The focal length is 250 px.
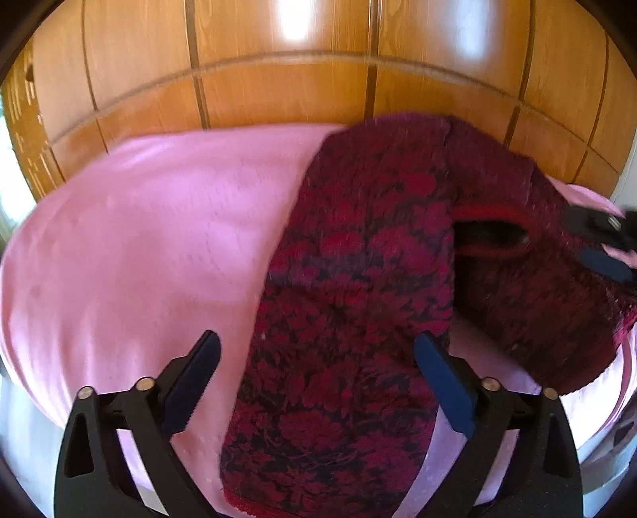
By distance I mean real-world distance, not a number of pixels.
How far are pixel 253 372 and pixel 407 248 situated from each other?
11.2cm

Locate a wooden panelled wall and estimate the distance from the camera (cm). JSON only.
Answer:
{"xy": [278, 79], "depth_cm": 44.6}

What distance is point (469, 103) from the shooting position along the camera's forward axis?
16.78 inches

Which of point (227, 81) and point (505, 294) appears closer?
point (505, 294)

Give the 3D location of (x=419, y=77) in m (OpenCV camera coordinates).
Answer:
(0.226, -0.429, 0.408)

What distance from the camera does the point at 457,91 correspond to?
0.411m

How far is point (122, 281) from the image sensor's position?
0.590ft

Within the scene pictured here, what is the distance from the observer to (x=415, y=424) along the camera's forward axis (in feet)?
0.300

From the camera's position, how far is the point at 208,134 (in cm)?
38.5

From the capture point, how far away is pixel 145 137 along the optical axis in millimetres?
444

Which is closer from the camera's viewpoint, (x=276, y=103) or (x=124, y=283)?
(x=124, y=283)

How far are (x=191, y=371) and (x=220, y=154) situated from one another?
32.5cm

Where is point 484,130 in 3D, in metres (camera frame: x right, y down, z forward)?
(0.429, -0.349, 0.466)

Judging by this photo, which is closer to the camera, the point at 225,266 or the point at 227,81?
the point at 225,266

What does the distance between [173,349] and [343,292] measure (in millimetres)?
126

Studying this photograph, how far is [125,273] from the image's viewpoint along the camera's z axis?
0.186 m

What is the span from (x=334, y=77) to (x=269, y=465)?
62.9 centimetres

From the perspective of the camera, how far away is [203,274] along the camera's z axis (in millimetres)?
185
